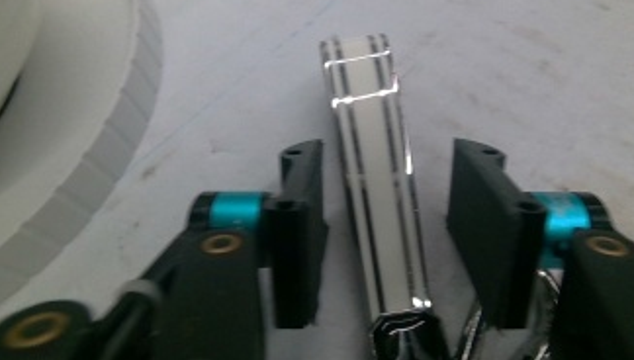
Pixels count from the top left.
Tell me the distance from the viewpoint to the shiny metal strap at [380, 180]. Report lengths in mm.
Approx. 103 millimetres
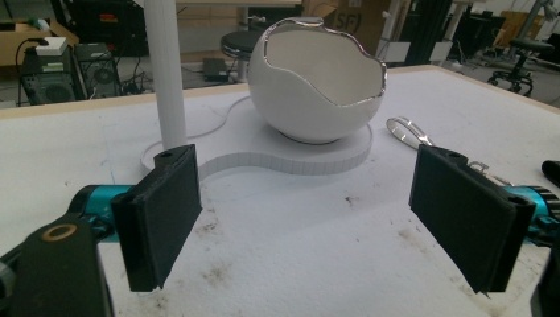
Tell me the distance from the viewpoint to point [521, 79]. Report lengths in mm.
Approx. 2667 millimetres
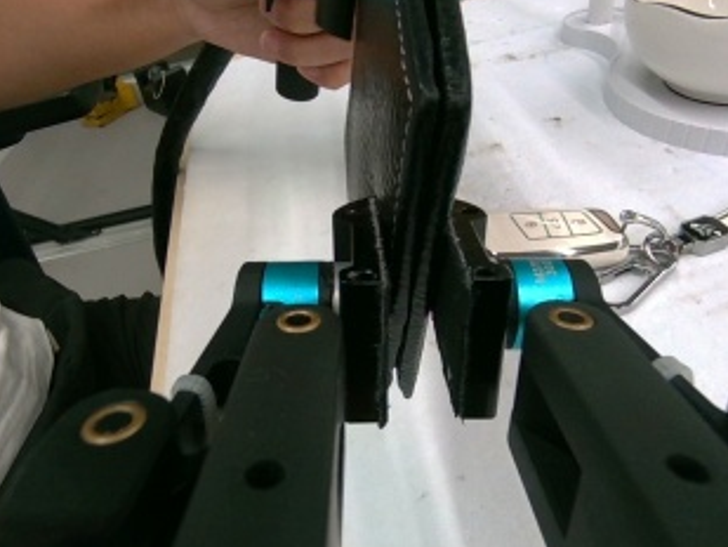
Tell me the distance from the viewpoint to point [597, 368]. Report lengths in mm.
Approx. 65 millimetres
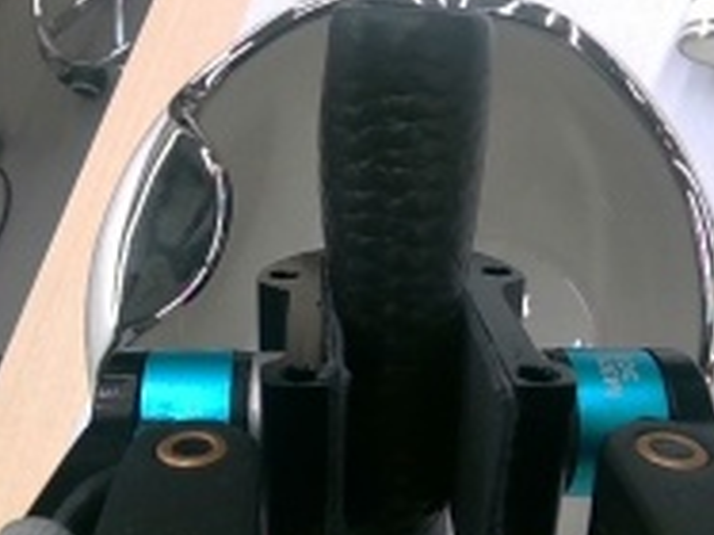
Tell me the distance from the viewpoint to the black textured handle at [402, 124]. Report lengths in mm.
Approx. 92 millimetres
